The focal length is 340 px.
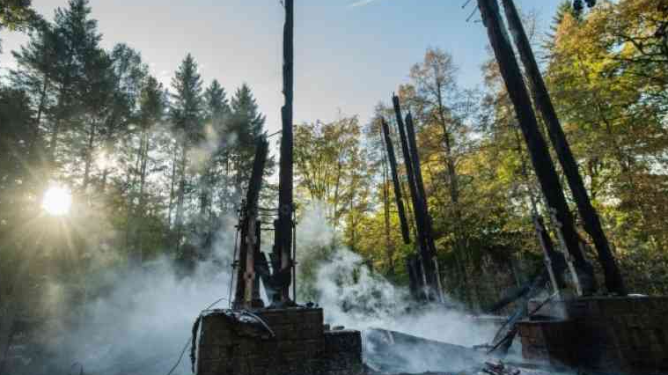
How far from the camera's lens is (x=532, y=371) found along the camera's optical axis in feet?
18.4

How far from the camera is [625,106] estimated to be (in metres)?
10.6

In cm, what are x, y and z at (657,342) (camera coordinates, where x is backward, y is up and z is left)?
(-540, -230, -482)

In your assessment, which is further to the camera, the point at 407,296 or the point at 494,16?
the point at 407,296

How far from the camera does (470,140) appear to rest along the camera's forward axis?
53.7 ft

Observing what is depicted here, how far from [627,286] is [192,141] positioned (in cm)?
2564

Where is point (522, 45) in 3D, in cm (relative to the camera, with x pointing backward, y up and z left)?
(-822, 345, -453)

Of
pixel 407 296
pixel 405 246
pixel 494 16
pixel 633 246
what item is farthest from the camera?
pixel 405 246

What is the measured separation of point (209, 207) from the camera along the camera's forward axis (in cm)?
2479

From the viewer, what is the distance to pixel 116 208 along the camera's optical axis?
19.9 metres

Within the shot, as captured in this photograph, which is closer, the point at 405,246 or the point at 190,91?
the point at 405,246

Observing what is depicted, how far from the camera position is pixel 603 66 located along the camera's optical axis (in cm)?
1054

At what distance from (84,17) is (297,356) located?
2479 centimetres

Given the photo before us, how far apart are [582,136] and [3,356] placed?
19836 millimetres

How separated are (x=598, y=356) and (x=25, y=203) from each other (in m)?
19.2

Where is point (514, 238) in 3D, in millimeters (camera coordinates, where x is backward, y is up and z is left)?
(-14184, -2049, -7275)

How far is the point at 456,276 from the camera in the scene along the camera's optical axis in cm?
1872

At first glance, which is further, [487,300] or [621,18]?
[487,300]

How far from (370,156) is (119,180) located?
53.0 feet

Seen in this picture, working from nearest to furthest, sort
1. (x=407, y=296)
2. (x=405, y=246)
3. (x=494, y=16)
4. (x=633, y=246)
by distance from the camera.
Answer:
(x=494, y=16) → (x=633, y=246) → (x=407, y=296) → (x=405, y=246)

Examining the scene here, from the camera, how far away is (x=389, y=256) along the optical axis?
19.5 meters

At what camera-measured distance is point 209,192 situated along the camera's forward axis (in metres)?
25.0

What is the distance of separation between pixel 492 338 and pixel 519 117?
246 inches
